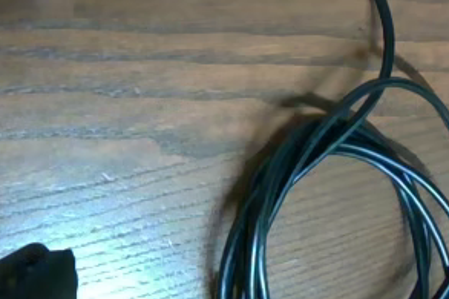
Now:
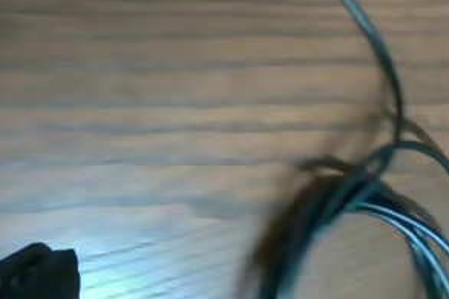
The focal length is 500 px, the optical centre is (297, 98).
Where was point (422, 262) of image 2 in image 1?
[410, 210]
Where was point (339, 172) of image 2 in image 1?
[321, 111]
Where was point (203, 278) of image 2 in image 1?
[171, 219]
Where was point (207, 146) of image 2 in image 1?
[175, 77]
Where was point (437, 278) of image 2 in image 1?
[426, 227]
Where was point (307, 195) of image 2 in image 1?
[285, 134]
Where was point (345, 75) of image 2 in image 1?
[330, 6]
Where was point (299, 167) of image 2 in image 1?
[277, 104]
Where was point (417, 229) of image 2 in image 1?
[406, 175]
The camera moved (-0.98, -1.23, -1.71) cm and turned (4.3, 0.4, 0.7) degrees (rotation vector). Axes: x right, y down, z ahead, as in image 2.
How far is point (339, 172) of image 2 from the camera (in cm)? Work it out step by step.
Same point in image 1: (321, 111)
Lens distortion: small
Corrected for the turn = (321, 111) rotated by (-4.3, -0.4, -0.7) degrees = (318, 148)
Disparity in y = 148 - 172 = -24 px
Pixels from centre = 148 - 98 = 50 px
Depth = (focal length · move down - pixels from centre · move ahead) / disparity = (500 · (-1.23) - 50 · (-1.71)) / (-24) = (-615 - (-85.5)) / (-24) = -529.5 / (-24) = 22.1 cm
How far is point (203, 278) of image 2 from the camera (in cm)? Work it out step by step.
Same point in image 1: (171, 219)
Lens distortion: small
Corrected for the turn = (171, 219) rotated by (-4.3, -0.4, -0.7) degrees = (166, 261)
Disparity in x = 166 - 203 = -37 px
Pixels from centre = 166 - 297 = -131 px
Depth = (focal length · move right - pixels from centre · move ahead) / disparity = (500 · (-0.98) - (-131) · (-1.71)) / (-37) = (-490 - 224.01) / (-37) = -714.01 / (-37) = 19.3 cm
